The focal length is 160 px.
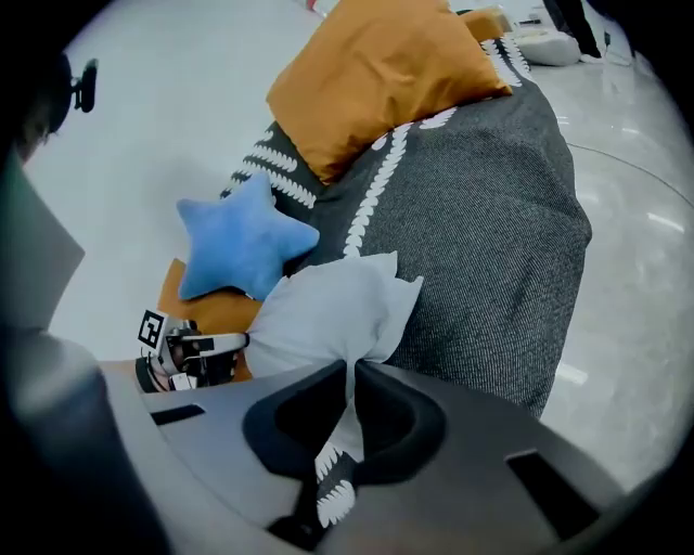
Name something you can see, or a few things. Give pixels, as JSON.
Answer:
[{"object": "shorts", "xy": [324, 308]}]

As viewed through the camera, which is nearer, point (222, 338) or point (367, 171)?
point (222, 338)

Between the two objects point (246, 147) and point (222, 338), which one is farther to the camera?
point (246, 147)

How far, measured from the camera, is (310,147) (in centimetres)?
37.4

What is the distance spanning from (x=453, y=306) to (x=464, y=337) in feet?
0.096

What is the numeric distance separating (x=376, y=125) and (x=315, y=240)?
303mm

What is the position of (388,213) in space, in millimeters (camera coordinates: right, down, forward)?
(57, -93, 226)

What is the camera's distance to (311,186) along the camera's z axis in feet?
1.570

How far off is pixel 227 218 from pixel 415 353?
1.317 ft

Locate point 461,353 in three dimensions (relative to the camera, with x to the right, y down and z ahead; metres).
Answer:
(0.093, 0.065, 0.114)

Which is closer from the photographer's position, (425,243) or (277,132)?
(425,243)

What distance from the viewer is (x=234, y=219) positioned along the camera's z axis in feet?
0.959

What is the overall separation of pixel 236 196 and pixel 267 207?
7.5cm

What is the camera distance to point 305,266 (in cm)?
39.6

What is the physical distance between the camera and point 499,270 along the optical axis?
11.2cm

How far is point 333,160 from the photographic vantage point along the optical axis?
38.2 cm

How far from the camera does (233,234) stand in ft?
0.956

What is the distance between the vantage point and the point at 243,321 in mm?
308
